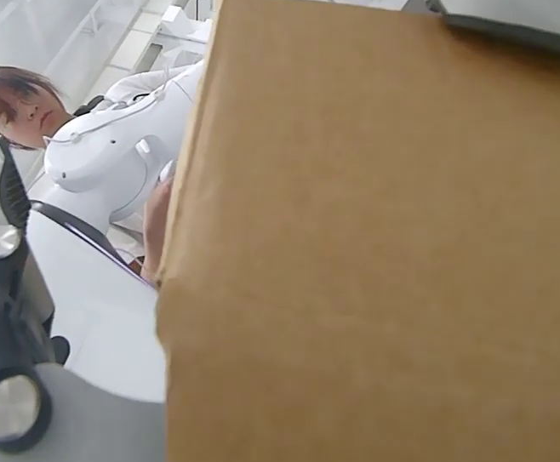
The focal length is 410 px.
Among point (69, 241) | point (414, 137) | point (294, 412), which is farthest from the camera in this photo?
point (69, 241)

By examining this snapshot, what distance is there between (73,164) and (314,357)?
1.538 ft

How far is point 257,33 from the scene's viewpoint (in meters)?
0.08

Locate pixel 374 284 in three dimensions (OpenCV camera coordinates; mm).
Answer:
(12, 7, 59)

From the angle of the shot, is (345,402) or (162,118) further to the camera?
(162,118)

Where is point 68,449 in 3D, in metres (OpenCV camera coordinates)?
(-0.029, 0.031, 0.058)

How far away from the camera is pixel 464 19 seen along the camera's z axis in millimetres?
89

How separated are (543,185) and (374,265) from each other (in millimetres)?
35

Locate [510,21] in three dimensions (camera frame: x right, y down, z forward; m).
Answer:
(0.047, -0.042, 0.085)

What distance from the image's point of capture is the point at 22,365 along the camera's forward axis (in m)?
0.06

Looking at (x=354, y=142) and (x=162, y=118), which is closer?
(x=354, y=142)

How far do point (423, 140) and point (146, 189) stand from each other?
475mm

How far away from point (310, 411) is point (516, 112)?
67mm

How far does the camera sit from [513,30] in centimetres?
8.6

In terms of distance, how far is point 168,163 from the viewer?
1.593ft

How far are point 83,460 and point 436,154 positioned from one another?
0.229 feet

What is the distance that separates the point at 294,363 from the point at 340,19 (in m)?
0.07

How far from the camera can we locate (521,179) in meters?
0.07

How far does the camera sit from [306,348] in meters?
0.05

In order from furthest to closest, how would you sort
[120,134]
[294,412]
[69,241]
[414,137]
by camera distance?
[120,134]
[69,241]
[414,137]
[294,412]

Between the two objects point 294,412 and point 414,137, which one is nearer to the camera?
point 294,412

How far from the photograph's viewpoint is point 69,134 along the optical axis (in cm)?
45.5

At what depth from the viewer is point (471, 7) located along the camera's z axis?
3.44 inches
